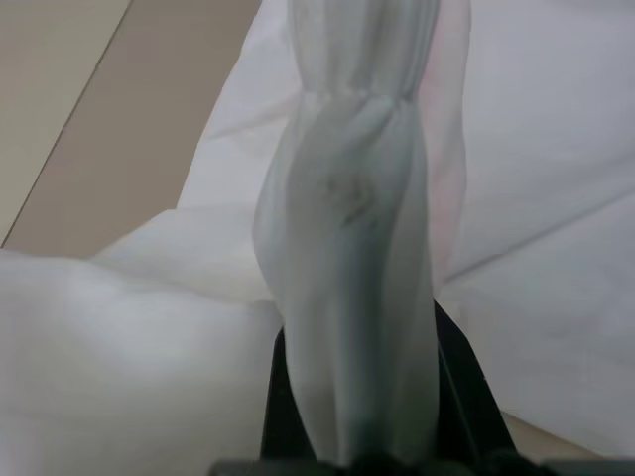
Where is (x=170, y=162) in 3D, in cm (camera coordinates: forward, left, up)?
(21.6, 8.1, 4.2)

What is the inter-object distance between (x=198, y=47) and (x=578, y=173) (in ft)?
0.738

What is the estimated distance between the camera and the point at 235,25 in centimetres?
24.3

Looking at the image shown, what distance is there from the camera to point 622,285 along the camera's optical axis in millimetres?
170

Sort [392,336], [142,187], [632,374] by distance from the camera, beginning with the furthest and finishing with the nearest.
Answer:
1. [142,187]
2. [632,374]
3. [392,336]

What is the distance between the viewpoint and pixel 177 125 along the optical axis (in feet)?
0.734

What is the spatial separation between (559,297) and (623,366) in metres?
0.035

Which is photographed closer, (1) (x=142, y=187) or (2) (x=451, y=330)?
(2) (x=451, y=330)

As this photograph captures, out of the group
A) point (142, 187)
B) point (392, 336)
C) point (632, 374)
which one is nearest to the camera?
point (392, 336)

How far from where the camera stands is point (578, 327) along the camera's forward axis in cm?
16.7

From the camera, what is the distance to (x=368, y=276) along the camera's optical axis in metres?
0.077

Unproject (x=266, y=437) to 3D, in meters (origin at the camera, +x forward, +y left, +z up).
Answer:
(0.061, 0.008, -0.031)

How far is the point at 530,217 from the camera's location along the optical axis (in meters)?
0.188

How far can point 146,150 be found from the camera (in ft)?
0.726

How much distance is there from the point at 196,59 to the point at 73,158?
94mm

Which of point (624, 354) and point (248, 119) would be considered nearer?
point (624, 354)

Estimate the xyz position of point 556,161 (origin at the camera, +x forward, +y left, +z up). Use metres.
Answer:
(0.196, -0.121, 0.039)

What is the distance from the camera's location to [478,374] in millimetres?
68

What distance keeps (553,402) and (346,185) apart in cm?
13.9

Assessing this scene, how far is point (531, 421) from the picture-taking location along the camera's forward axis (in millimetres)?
156

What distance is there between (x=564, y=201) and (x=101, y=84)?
0.896 ft
